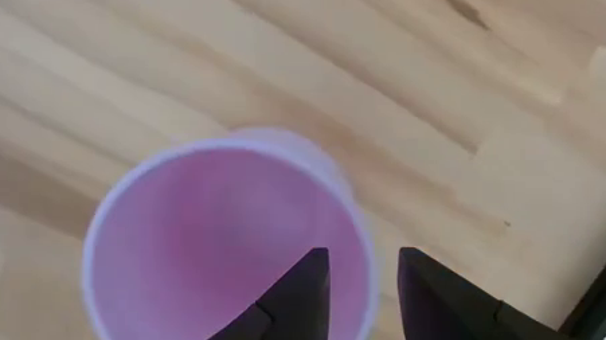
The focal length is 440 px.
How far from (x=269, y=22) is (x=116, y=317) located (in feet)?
0.462

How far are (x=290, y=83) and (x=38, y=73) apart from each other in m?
0.118

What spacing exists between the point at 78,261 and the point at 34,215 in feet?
0.100

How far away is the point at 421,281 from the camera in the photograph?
86 mm

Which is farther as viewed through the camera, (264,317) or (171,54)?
(171,54)

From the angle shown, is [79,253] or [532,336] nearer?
[532,336]

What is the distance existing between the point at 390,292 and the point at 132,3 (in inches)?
7.30

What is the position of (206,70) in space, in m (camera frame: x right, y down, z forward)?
(-0.045, -0.046, 0.209)

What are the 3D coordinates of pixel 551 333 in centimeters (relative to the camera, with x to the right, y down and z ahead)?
(3.8, 2.5, 6.2)

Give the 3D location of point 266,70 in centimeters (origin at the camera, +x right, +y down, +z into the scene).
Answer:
(-1.7, -4.6, 20.8)

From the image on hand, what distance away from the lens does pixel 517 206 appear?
0.694 ft

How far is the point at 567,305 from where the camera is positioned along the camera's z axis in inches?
8.53

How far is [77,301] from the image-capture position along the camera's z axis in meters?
0.225

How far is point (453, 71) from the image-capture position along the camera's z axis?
0.205 metres

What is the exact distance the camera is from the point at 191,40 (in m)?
0.208

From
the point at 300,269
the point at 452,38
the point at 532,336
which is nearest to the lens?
the point at 532,336

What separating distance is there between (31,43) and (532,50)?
0.767ft

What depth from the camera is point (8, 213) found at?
0.221 metres

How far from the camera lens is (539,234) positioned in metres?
0.213

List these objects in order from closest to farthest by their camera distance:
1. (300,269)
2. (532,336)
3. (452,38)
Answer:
(532,336), (300,269), (452,38)

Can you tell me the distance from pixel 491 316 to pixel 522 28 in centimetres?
17.6

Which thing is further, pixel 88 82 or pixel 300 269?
pixel 88 82

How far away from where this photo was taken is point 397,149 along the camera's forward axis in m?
0.210
